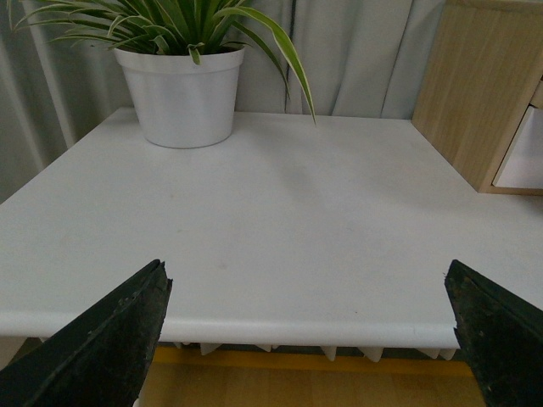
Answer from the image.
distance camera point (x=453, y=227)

37.4 cm

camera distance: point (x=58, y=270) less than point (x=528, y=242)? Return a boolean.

true

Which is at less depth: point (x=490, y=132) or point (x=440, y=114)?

point (x=490, y=132)

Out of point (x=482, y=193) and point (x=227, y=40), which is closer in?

point (x=482, y=193)

